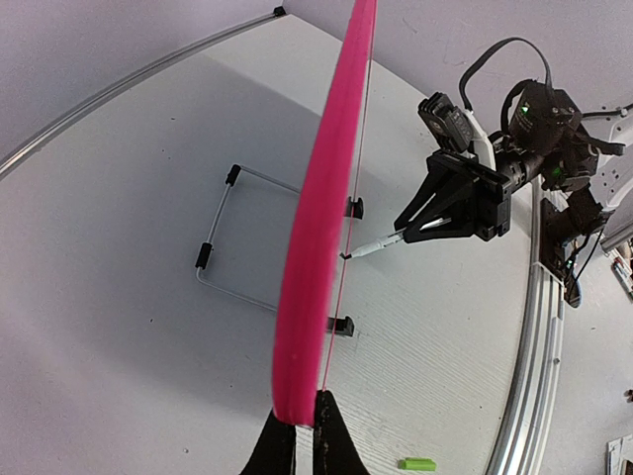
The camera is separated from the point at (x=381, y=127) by 55.7 centimeters.
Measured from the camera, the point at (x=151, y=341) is 28.6 centimeters away.
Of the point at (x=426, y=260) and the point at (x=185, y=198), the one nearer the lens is the point at (x=185, y=198).
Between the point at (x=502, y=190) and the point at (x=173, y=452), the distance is 38.0 centimeters.
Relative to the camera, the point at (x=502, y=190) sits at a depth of 26.8 centimeters.
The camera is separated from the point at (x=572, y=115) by 24.9 centimeters.
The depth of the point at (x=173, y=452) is 24.1 centimeters.
